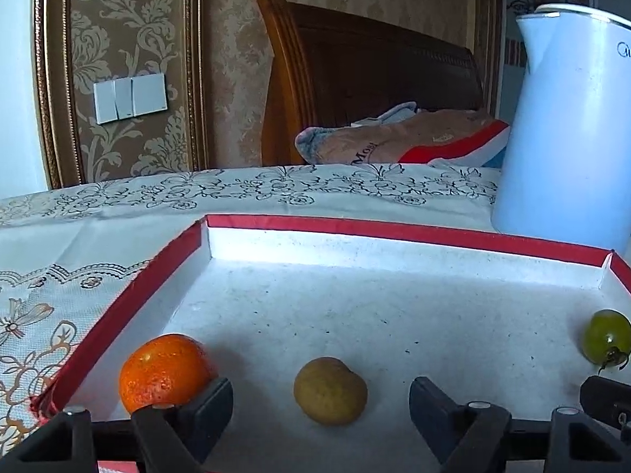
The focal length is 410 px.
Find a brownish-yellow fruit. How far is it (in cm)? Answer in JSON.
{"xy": [330, 392], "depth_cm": 15.9}
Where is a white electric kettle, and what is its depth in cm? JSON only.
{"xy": [579, 163], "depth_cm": 27.9}
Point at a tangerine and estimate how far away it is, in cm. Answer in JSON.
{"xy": [168, 370], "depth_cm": 15.2}
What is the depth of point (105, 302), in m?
0.25
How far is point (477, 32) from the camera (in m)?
2.17
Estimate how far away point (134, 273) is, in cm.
28.1
